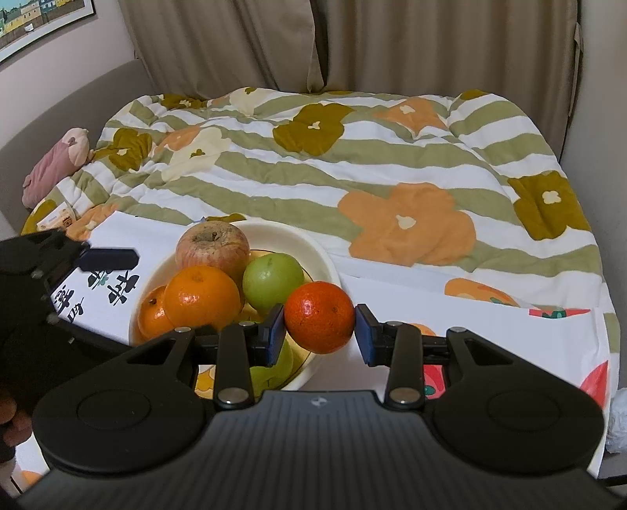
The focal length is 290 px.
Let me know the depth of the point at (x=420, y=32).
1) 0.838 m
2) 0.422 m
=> 1)
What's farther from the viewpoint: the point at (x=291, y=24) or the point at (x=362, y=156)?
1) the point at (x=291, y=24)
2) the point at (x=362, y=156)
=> 1)
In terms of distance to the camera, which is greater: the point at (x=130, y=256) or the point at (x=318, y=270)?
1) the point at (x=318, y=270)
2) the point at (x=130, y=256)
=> 1)
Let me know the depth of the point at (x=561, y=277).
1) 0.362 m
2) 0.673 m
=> 1)
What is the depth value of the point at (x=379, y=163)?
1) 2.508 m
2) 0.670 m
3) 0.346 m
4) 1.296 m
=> 2)
